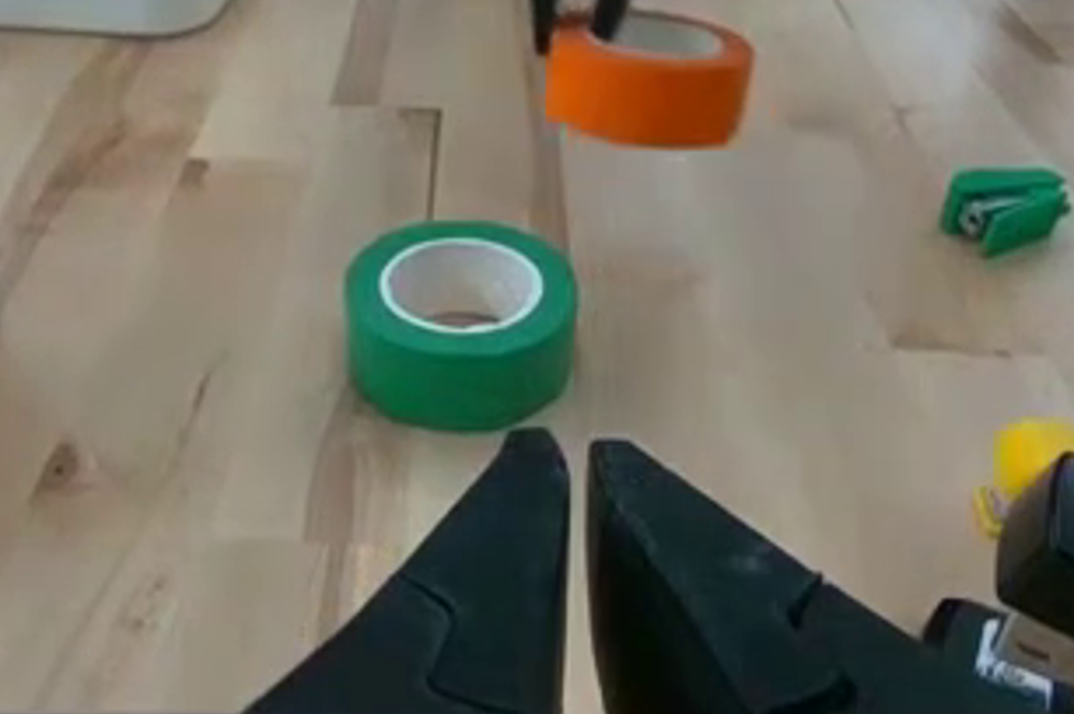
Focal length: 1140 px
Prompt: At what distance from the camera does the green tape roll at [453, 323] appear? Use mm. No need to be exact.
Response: 320 mm

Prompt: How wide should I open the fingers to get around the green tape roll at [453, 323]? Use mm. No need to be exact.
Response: 56 mm

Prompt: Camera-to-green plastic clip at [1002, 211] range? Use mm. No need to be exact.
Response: 357 mm

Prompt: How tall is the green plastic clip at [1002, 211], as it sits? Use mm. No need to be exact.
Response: 18 mm

